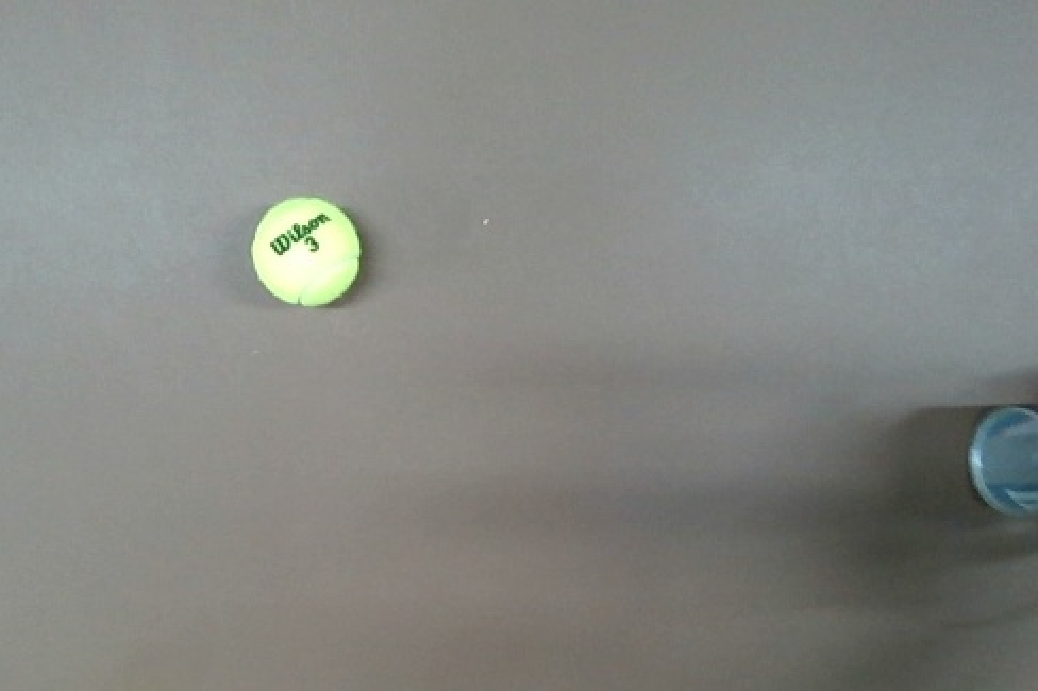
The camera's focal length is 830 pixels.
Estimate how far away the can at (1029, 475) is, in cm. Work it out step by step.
Actual span ≈ 7.9 cm
Edges: (1029, 407), (1029, 515)
Apparent span = 515 - 407 = 108 px
Distance from the camera = focal length * actual span / apparent span = 830 * 7.9 / 108 = 60.7 cm
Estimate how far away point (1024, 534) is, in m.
0.64
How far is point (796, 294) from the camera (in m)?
0.59
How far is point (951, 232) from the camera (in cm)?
58.3
